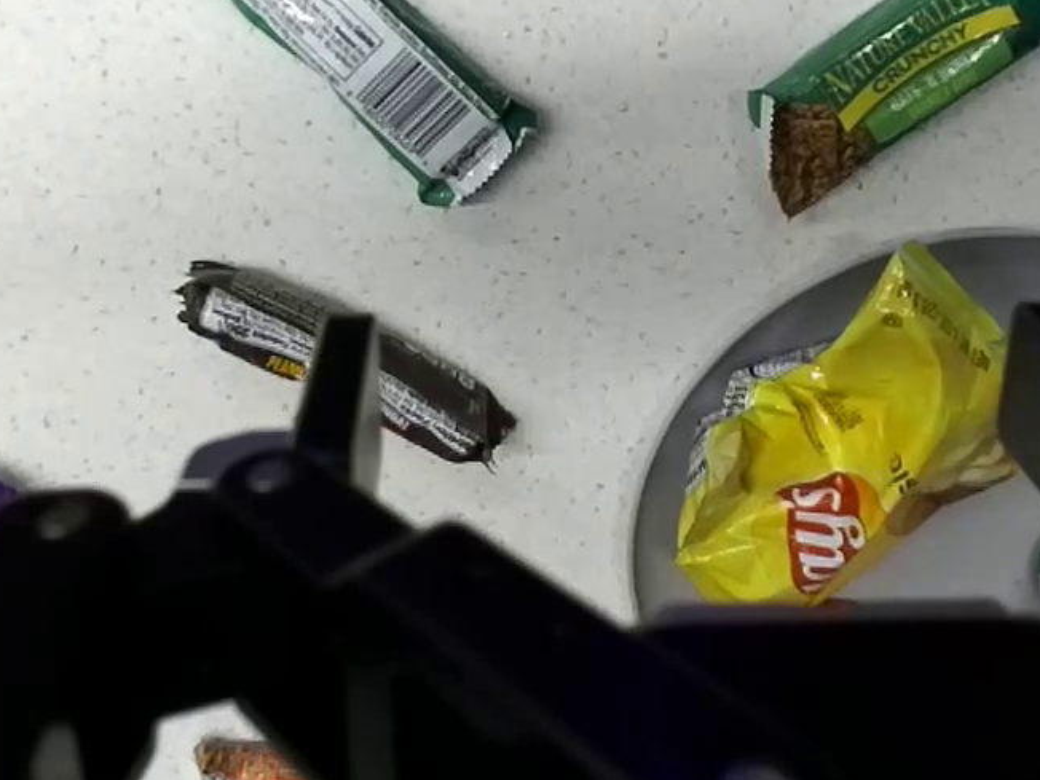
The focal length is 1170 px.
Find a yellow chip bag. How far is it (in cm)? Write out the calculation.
Pixel: (863, 442)
Edges: (774, 377), (913, 529)
Span in the image = √((913 - 774)² + (529 - 377)²) = 206 px
Real span ≈ 7.7 cm
Depth = focal length · real span / span in the image = 1170 · 7.7 / 206 = 43.7 cm
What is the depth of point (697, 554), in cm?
45.1
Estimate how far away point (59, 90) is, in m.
0.416
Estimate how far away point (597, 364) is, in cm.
45.2
